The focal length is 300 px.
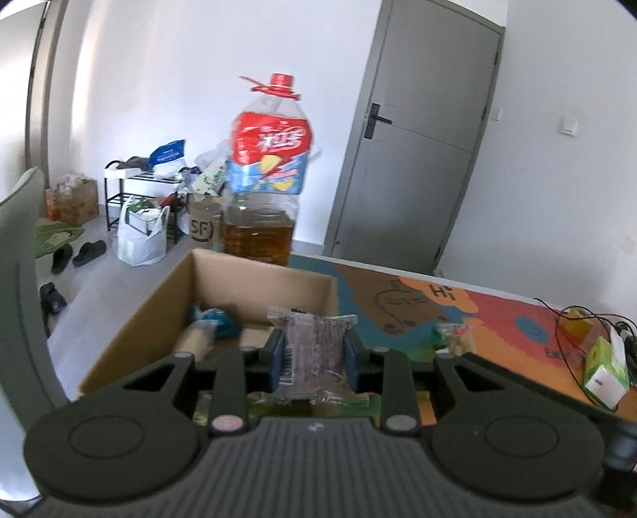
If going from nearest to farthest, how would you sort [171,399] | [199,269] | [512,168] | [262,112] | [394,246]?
[171,399]
[199,269]
[262,112]
[512,168]
[394,246]

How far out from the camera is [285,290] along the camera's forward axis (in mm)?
301

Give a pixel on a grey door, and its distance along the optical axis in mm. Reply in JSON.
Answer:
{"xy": [418, 140], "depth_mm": 1697}

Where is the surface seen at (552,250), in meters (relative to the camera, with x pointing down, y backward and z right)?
(-0.068, -0.974, 1.030)

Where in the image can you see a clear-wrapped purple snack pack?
(317, 350)

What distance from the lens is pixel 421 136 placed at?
168.7cm

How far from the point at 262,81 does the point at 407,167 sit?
1074 millimetres

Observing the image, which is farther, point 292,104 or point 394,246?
point 394,246

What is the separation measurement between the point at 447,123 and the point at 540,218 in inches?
36.13

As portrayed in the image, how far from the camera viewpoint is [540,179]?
1075 millimetres

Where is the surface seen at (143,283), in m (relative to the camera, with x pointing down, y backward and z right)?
(0.094, -1.455, -0.953)

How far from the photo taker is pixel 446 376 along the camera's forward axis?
8.0cm

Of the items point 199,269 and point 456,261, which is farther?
point 456,261

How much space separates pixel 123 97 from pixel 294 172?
81.85 inches

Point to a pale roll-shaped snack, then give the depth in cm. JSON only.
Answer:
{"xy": [195, 338], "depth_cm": 25.5}

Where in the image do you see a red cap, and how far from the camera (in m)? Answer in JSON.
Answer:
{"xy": [282, 82], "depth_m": 0.333}

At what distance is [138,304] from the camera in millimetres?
1318

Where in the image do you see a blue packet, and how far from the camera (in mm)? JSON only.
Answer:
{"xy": [216, 316], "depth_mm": 298}

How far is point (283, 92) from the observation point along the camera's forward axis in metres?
0.336

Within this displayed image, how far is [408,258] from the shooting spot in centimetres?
211.4

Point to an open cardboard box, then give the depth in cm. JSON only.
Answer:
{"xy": [262, 279], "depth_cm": 29.9}

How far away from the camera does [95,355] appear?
0.982m

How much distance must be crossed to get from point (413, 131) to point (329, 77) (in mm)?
630
